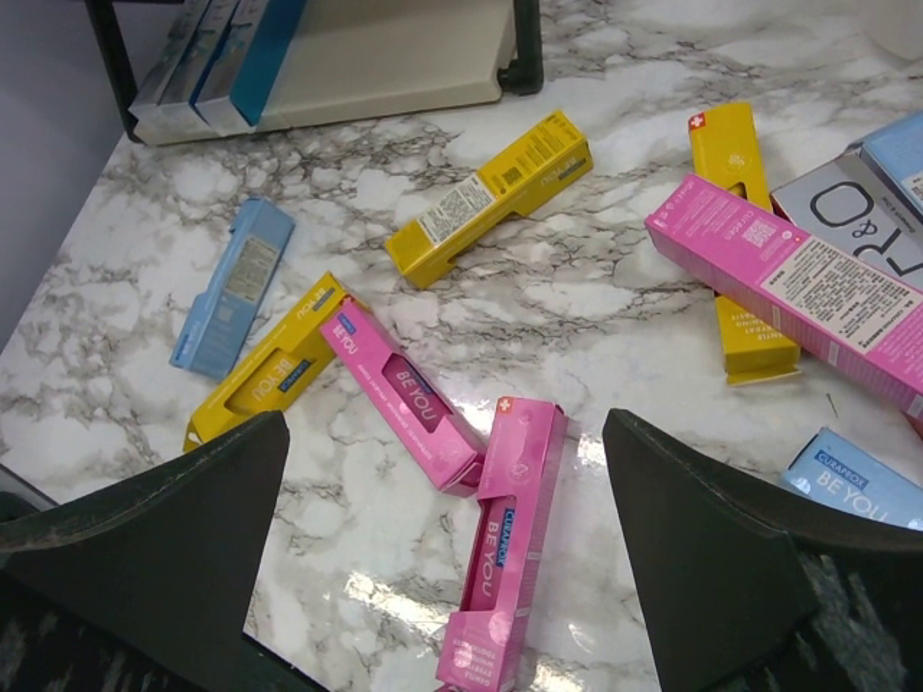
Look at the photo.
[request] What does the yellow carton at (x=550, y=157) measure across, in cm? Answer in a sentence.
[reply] Edge to edge, the yellow carton at (x=550, y=157) spans 3.9 centimetres.
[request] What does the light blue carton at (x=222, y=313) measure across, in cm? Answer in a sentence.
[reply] Edge to edge, the light blue carton at (x=222, y=313) spans 4.5 centimetres.
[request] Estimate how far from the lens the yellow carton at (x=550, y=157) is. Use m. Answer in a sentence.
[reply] From where the picture was taken, the yellow carton at (x=550, y=157) is about 0.386 metres away.
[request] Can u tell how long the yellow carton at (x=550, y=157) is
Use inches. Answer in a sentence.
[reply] Along its longest axis, the yellow carton at (x=550, y=157) measures 6.1 inches.
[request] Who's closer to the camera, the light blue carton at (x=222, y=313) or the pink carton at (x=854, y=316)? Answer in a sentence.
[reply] Of the two, the light blue carton at (x=222, y=313) and the pink carton at (x=854, y=316), the one nearest the camera is the pink carton.
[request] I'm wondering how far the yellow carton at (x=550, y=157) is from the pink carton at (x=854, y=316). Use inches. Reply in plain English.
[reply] Straight-line distance, the pink carton at (x=854, y=316) to the yellow carton at (x=550, y=157): 8.5 inches.
